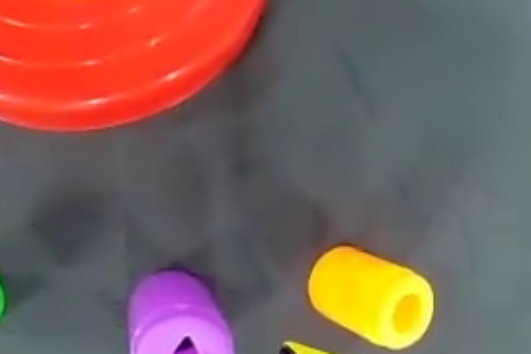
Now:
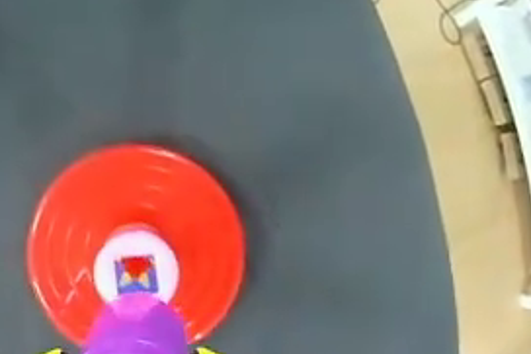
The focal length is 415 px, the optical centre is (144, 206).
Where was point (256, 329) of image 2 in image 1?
[316, 38]
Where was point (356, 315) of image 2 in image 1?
[458, 29]
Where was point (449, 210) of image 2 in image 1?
hidden
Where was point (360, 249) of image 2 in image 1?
out of view
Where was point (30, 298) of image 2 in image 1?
out of view
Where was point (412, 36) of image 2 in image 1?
out of view
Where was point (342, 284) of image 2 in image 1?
out of view
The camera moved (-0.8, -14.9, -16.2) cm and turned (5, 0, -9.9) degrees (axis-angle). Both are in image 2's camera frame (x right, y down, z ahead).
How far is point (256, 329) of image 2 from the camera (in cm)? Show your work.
In image 1: (316, 38)
Lens distortion: too large to triangulate
Depth ≈ 32.8 cm
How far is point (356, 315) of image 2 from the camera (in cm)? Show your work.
In image 1: (458, 29)
Lens distortion: too large to triangulate
Depth ≈ 32.8 cm
